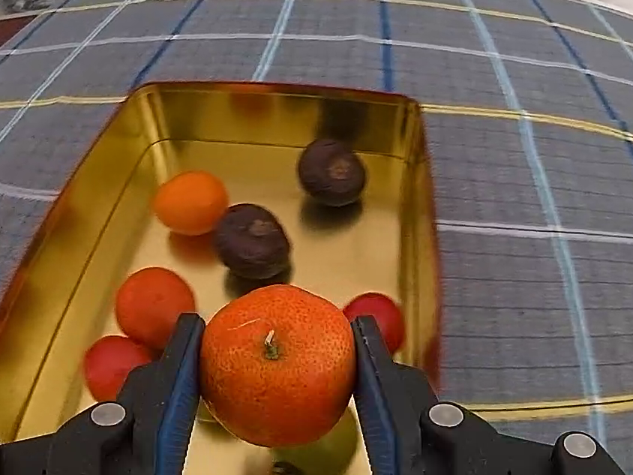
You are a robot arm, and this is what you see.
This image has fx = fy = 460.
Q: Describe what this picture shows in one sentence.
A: A gripper holds an orange mandarin above a shiny gold container with several colourful fruits in it, on a grey checked cloth.
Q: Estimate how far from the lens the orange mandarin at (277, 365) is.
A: Around 9.1 centimeters.
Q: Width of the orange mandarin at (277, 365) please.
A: Somewhere near 3.4 centimeters.
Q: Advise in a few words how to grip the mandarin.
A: Gently, around its sides, without squeezing.
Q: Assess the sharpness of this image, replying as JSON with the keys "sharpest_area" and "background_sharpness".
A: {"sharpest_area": "the fruit between the gripper's fingers", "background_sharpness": "slightly soft"}
